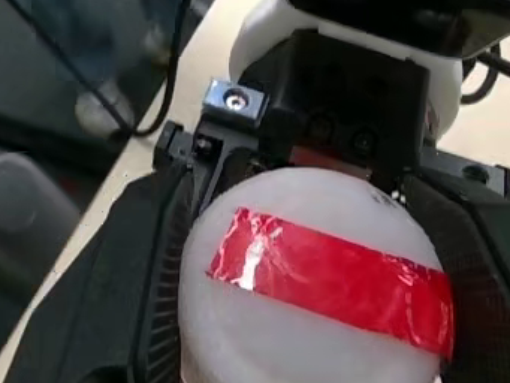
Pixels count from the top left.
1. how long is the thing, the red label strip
Roughly 31 mm.
